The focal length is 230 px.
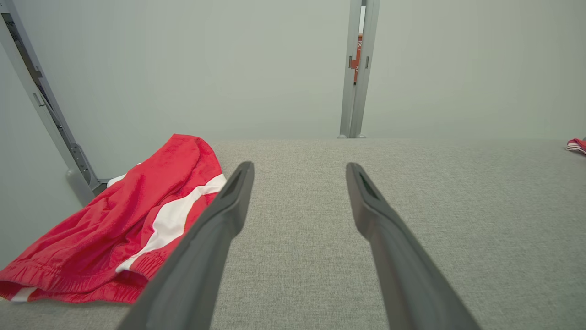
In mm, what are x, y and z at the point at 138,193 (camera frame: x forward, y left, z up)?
(279, 195, -45)

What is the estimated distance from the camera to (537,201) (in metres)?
0.281

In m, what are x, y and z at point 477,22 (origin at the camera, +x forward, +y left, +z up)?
(0.628, -0.545, 0.396)

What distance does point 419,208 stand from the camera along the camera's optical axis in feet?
0.907

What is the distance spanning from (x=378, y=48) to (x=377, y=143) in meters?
0.389

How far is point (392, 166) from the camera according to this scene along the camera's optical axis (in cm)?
36.2

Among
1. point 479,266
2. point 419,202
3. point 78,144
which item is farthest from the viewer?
point 78,144

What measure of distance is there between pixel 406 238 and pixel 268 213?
22.7 cm

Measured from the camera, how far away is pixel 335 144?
444mm

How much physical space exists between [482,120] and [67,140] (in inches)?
59.55

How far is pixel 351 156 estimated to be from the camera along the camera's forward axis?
397mm

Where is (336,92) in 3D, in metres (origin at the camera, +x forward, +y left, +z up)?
(0.731, -0.143, 0.212)

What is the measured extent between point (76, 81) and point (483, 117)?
4.563ft

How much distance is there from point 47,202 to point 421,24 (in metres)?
1.137

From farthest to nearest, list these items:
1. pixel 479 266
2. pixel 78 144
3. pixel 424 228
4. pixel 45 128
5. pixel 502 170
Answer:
1. pixel 78 144
2. pixel 45 128
3. pixel 502 170
4. pixel 424 228
5. pixel 479 266

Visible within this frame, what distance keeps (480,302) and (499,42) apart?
2.692ft

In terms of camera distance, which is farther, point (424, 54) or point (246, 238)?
point (424, 54)

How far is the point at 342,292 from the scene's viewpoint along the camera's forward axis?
0.197 m

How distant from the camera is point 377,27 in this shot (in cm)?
64.0

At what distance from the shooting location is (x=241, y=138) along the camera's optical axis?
806 mm

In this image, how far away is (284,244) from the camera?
0.239 metres

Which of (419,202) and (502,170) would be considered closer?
(419,202)

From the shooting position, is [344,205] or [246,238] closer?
[246,238]
